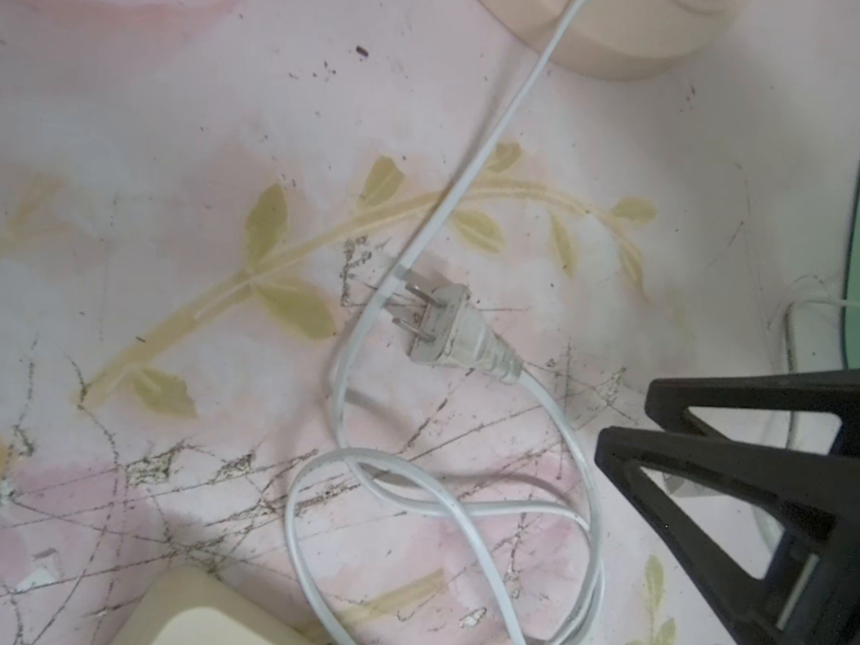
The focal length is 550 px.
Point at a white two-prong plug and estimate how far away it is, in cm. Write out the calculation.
Location: (453, 339)
Endpoints: (449, 366), (469, 290)
Apparent size = √((469 - 449)² + (366 - 290)²) = 79 px
Real size ≈ 2.8 cm
Distance from the camera = focal length × real size / apparent size = 550 × 2.8 / 79 = 19.5 cm
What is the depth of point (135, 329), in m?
0.162
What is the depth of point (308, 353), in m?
0.186
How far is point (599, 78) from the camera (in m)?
0.240
